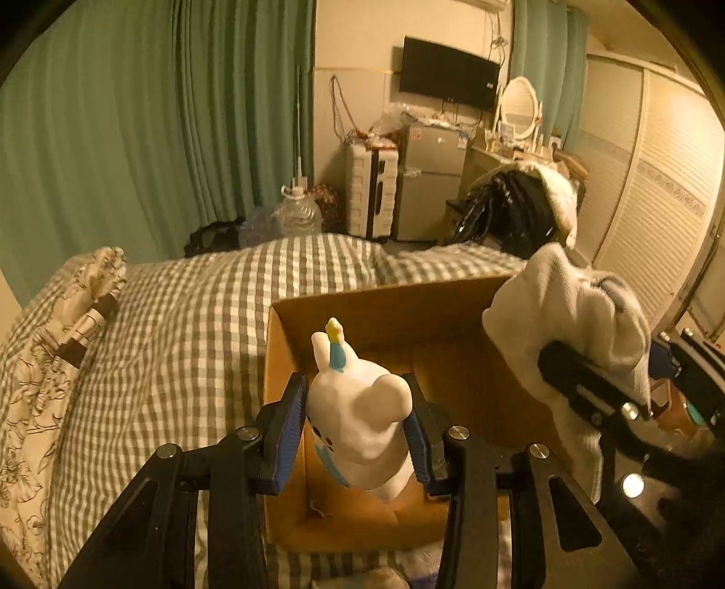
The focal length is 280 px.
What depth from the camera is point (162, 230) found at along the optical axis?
1.319 meters

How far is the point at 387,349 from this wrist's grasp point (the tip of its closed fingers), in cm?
16.9

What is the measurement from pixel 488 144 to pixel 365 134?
84.8cm

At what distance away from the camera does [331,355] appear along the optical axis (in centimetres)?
10.9

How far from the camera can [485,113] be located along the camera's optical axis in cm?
149.8

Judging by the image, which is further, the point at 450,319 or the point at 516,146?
the point at 516,146

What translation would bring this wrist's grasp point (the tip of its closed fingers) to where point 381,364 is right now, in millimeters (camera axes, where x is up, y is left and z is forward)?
(-23, -32, 158)

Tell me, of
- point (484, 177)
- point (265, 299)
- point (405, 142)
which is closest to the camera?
point (265, 299)

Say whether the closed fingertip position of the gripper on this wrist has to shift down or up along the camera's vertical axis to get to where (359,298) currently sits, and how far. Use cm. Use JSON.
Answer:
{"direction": "up", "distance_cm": 4.3}

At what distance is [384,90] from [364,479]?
6.636 feet

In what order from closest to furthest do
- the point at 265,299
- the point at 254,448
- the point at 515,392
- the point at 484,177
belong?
the point at 254,448, the point at 515,392, the point at 265,299, the point at 484,177

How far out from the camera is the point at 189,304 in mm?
289

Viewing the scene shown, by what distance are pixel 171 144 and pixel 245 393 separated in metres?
1.870

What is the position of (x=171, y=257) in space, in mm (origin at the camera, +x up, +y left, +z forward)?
(325, 1110, 1445)

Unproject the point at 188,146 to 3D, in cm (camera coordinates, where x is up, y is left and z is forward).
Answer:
(114.4, 114.1, 145.3)

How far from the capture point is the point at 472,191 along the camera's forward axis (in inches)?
48.21

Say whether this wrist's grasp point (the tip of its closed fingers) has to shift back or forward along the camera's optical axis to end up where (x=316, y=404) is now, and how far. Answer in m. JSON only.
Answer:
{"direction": "back", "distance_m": 0.029}

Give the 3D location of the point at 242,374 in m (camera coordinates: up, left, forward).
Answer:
(-0.064, 0.107, 0.254)

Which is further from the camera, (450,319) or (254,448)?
(450,319)

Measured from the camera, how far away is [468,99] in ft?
4.634

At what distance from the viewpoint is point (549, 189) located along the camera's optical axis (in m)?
0.810

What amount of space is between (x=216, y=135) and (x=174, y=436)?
6.571 ft

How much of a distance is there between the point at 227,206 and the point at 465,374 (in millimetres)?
2116

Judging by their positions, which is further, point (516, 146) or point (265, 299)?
point (516, 146)

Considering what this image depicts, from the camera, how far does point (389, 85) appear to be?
1395 mm

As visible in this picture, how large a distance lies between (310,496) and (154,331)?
0.308 m

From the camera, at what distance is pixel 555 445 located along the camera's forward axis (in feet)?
0.496
